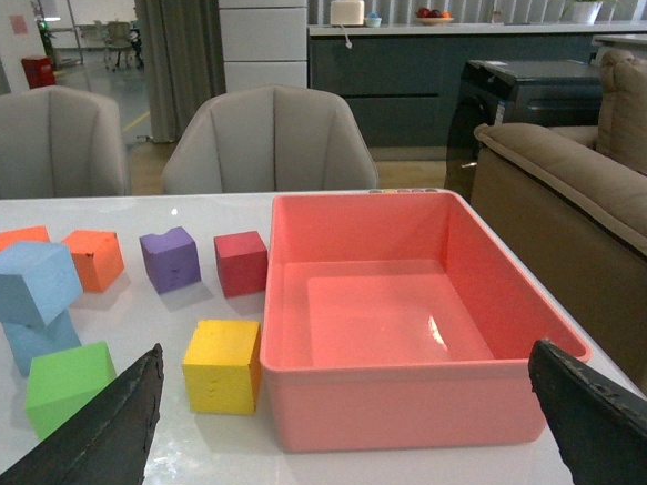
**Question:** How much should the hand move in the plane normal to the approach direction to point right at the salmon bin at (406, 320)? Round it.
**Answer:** Go 5 inches right and 10 inches down.

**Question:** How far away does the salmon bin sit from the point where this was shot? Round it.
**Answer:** Around 21 inches.

